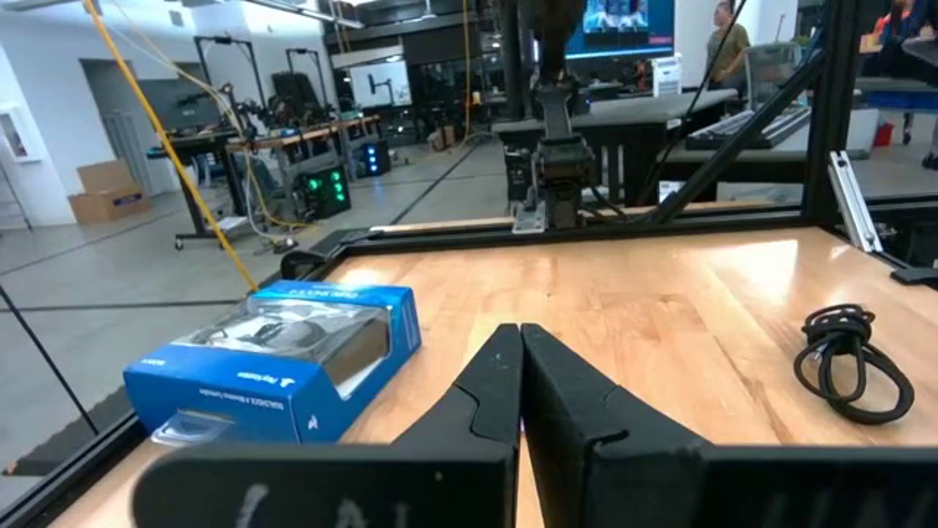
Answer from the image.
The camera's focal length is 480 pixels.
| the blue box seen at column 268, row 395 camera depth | 0.324 meters |
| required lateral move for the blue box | Left |
